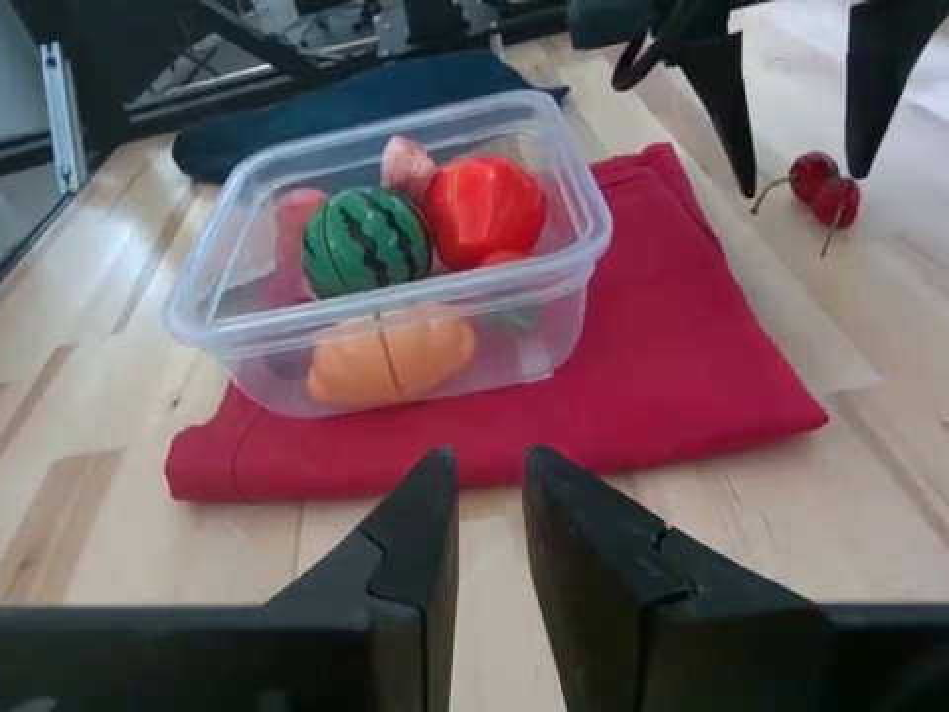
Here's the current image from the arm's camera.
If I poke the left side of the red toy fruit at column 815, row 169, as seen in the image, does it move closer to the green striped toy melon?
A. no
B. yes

A.

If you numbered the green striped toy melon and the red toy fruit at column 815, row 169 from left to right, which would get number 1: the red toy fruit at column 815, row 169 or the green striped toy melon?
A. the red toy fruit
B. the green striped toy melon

B.

